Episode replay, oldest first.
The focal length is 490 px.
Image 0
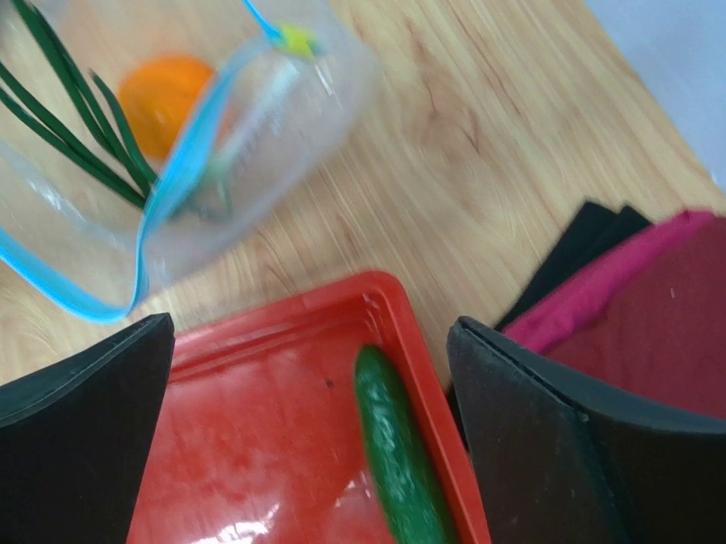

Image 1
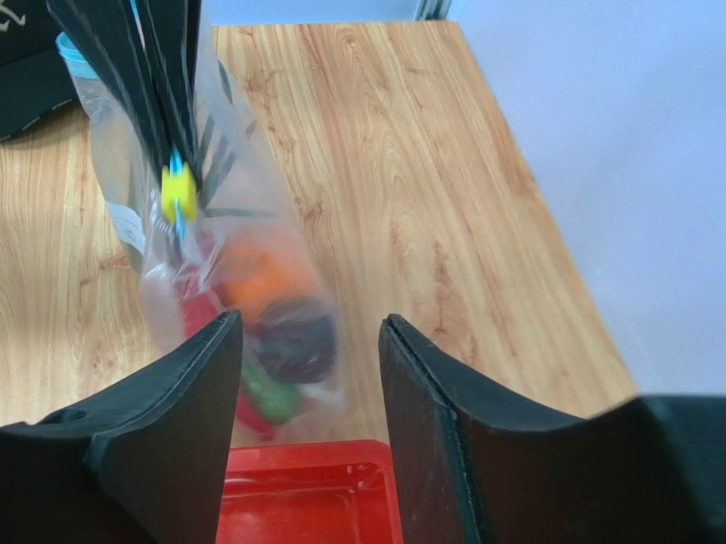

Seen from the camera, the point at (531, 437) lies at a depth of 46 mm.
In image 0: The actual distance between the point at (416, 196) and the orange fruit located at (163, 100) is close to 207 mm.
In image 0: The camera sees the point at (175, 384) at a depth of 361 mm.
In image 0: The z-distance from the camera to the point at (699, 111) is 376 mm.
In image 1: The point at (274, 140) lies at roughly 501 mm from the camera.
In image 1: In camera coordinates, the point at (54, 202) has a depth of 419 mm.
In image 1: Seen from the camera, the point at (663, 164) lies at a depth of 392 mm.
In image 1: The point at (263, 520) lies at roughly 326 mm from the camera.
